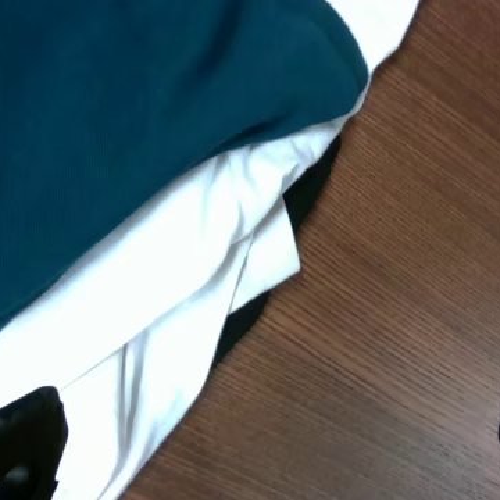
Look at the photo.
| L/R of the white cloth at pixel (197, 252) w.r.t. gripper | Left. |
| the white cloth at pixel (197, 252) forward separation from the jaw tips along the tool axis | 8.0 cm. |
